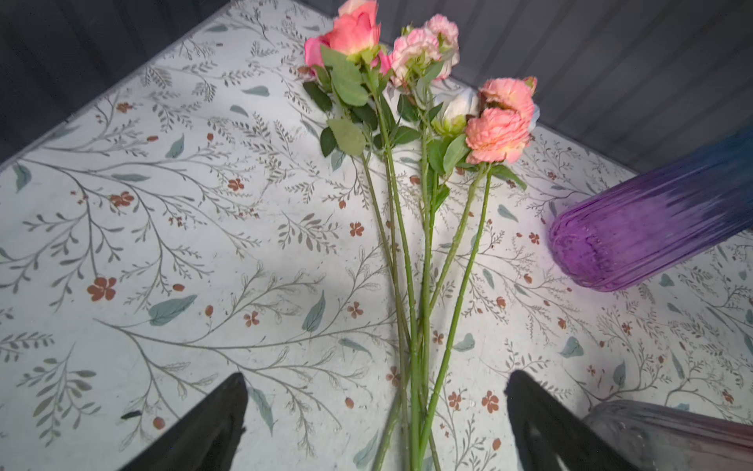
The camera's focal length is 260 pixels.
Relative to the camera, the coral rose at x=498, y=134 sits at a depth of 29.2 centimetres.
Relative to the camera, the purple-blue vase sits at a depth of 25.5 centimetres.
Relative to the camera, the stem at x=484, y=172 sits at a depth of 33.7 centimetres.
The coral rose at x=498, y=134 is roughly 6.8 centimetres across.
The vector from the purple-blue vase at x=639, y=228 to the stem at x=484, y=172 has a length of 15.8 centimetres.
